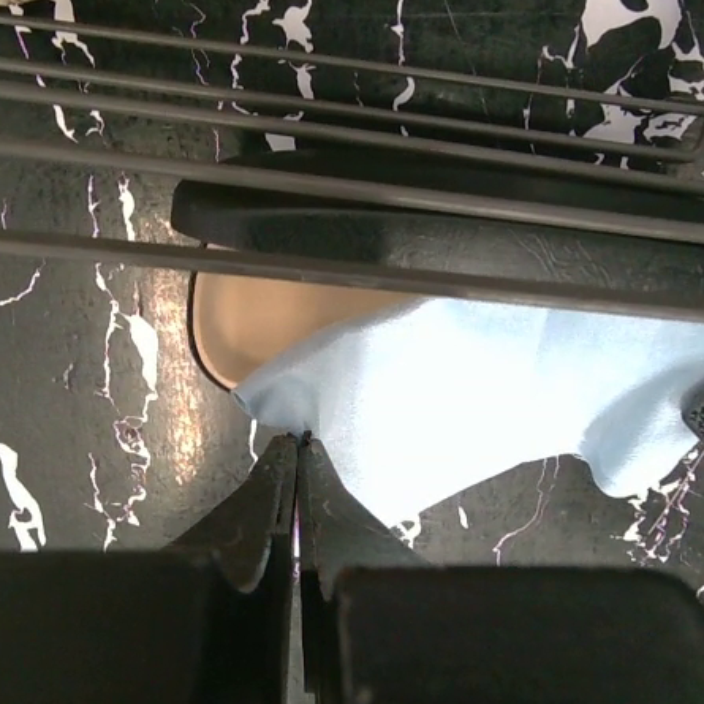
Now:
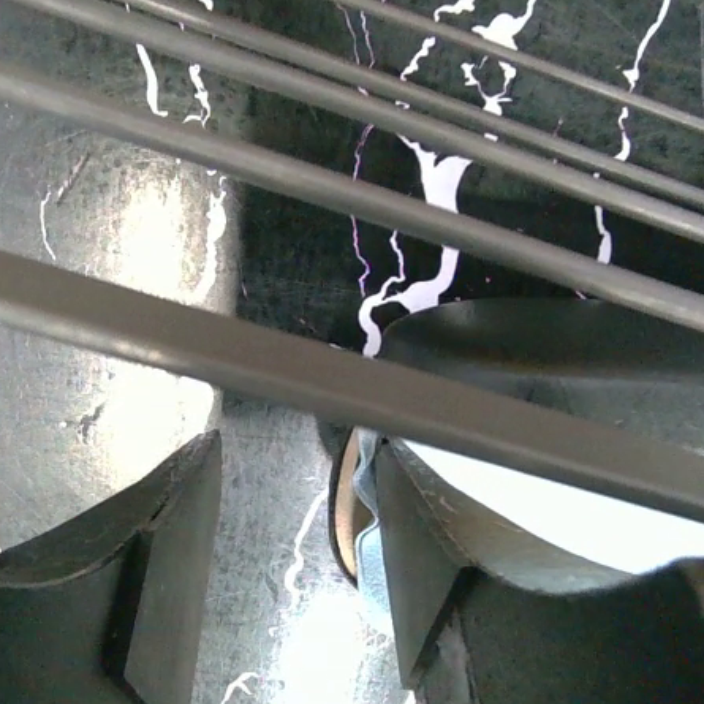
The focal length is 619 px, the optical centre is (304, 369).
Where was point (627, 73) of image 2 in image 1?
[394, 28]
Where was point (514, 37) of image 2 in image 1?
[304, 21]
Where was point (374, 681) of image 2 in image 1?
hidden
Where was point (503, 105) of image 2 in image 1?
[310, 71]
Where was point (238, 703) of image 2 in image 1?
hidden
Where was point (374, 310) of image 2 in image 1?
hidden
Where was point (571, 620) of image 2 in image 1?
on the gripper
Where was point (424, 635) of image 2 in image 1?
on the gripper
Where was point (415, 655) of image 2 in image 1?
on the gripper
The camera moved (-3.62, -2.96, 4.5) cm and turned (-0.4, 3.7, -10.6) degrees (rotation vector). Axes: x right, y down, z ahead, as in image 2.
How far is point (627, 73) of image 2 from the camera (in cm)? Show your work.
Match in image 1: (394, 28)
Lens distortion: small
With the camera's turn undone = (394, 28) rotated by (0.4, -3.7, 10.6) degrees = (415, 45)
Disparity in x = 415 - 627 = -212 px
Pixels from centre = 415 - 304 = 111 px
Depth = (focal length · move right - pixels from centre · move ahead) / disparity = (619 · (-3.62) - 111 · 4.5) / (-212) = (-2240.78 - 499.5) / (-212) = -2740.28 / (-212) = 12.9 cm
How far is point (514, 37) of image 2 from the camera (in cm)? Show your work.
Match in image 1: (304, 21)
Lens distortion: small
With the camera's turn undone = (304, 21) rotated by (0.4, -3.7, 10.6) degrees = (329, 18)
Disparity in x = 329 - 514 = -185 px
Pixels from centre = 329 - 304 = 25 px
Depth = (focal length · move right - pixels from centre · move ahead) / disparity = (619 · (-3.62) - 25 · 4.5) / (-185) = (-2240.78 - 112.5) / (-185) = -2353.28 / (-185) = 12.7 cm
